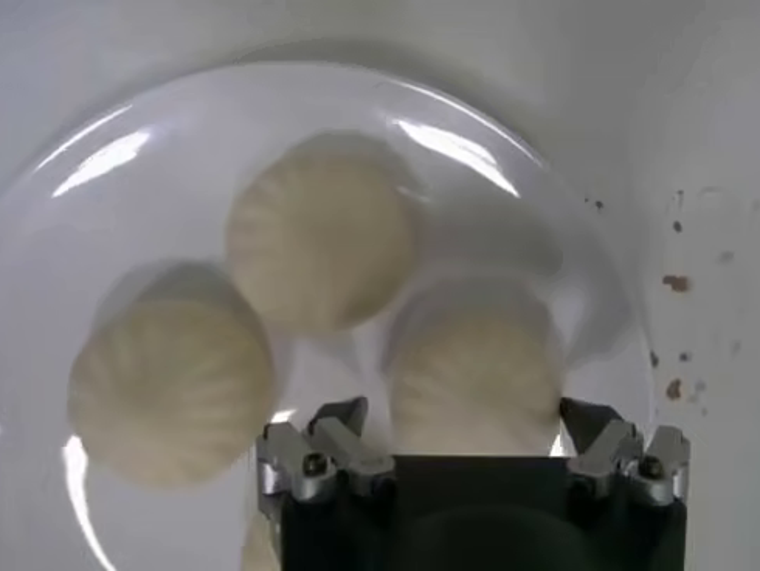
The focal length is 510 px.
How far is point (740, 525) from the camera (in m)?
0.261
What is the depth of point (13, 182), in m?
0.223
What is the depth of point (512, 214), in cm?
23.5
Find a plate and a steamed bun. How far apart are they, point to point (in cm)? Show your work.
Plate: pixel (110, 214), depth ≈ 21.1 cm
Steamed bun: pixel (172, 373), depth ≈ 20.9 cm
Difference in the image plane ≈ 7.1 cm
Depth difference = 21.1 - 20.9 = 0.2 cm
Total distance = √(difference in the image plane² + depth difference²) = √(7.1² + 0.2²) = 7.1 cm
